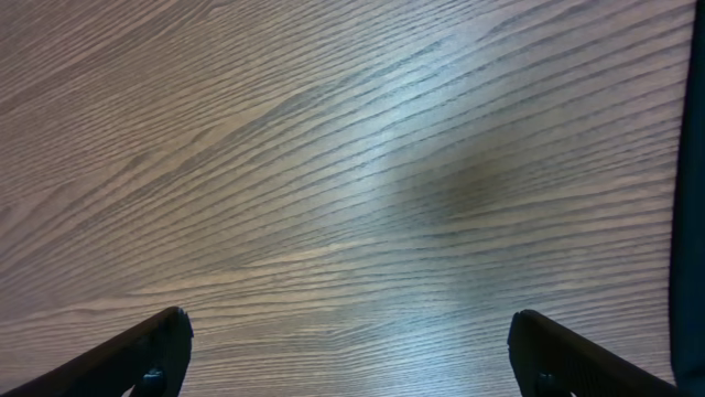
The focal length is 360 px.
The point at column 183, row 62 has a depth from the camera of 28.6 centimetres.
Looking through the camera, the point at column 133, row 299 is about 35.1 centimetres away.
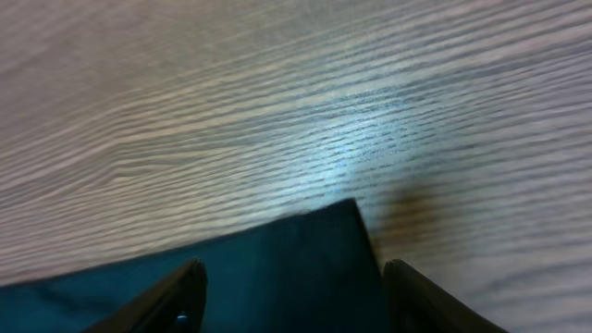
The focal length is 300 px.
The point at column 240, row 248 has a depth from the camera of 15.6 centimetres.
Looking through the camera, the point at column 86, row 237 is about 18.3 centimetres away.
